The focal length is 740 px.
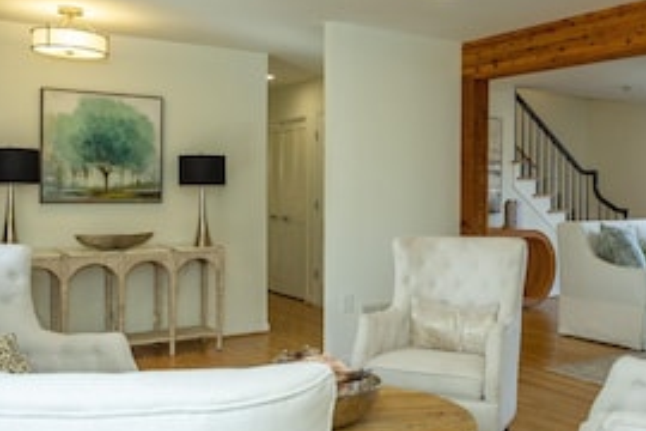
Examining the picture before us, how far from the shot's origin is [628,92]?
8004 mm

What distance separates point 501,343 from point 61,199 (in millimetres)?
3862

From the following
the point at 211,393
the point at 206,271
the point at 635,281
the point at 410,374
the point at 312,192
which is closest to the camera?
the point at 211,393

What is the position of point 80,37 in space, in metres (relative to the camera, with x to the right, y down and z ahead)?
(-1.39, -1.06, 4.78)

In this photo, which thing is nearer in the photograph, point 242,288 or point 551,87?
point 242,288

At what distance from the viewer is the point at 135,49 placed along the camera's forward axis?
608 cm

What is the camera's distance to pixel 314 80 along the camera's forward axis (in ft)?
25.6

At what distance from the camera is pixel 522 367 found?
16.3ft

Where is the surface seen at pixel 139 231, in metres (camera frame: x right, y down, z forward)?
(-1.36, 0.12, 6.16)

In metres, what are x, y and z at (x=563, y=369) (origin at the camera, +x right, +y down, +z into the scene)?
(1.65, 1.06, 4.84)

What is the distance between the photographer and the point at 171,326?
5.84 metres

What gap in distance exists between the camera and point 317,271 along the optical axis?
7.85m

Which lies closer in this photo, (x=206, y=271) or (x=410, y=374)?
(x=410, y=374)

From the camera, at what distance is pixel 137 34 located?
19.6 ft

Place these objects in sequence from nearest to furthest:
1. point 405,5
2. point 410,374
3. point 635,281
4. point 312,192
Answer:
point 410,374 < point 405,5 < point 635,281 < point 312,192

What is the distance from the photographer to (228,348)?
19.7 feet

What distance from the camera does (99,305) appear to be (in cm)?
601

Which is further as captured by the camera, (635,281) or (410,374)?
(635,281)

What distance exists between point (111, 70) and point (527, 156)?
483 cm

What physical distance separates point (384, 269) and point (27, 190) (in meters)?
2.61

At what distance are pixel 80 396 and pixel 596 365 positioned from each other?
4603mm

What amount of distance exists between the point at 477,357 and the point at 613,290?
2692 millimetres

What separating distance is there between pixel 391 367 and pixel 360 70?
2614mm
